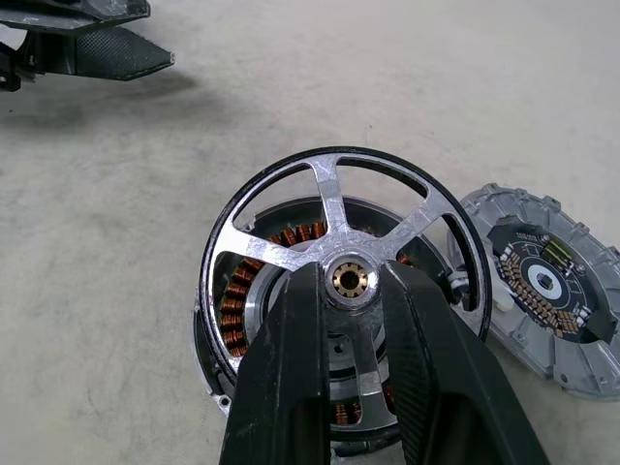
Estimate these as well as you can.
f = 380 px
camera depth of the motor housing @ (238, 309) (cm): 11.2
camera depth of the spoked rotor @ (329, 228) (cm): 10.6
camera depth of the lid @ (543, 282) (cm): 14.2
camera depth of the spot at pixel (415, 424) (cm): 6.5
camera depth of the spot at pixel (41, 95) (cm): 20.3
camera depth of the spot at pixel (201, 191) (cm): 17.5
